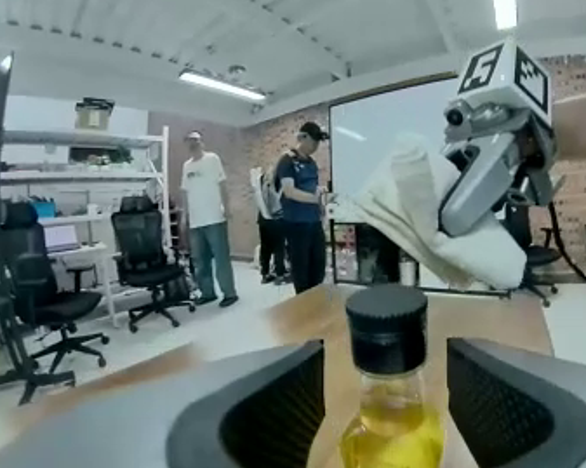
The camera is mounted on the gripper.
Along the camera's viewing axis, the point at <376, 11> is 205.5 cm out.
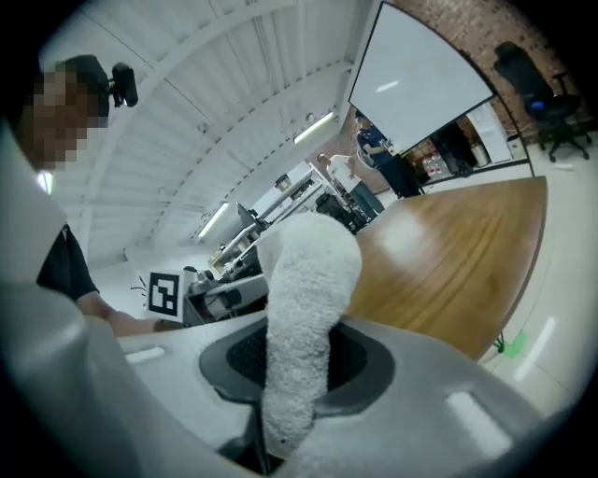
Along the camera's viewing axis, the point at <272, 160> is 345.8 cm out.
